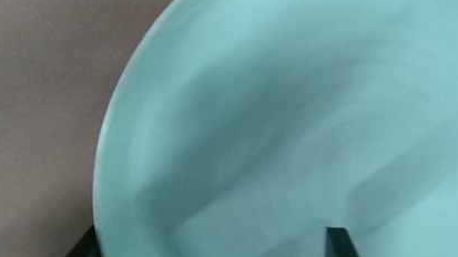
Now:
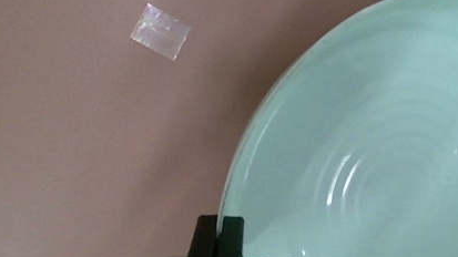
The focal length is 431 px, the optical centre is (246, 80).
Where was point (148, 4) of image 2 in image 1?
out of view
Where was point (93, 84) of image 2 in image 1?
out of view
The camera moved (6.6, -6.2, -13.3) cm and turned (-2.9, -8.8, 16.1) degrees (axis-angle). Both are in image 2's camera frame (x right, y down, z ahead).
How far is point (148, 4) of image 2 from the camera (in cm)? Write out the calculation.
In image 1: out of view, so can't triangulate
Estimated depth: about 24.9 cm
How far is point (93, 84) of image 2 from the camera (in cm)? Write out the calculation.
In image 1: out of view, so can't triangulate
Estimated depth: about 26.1 cm
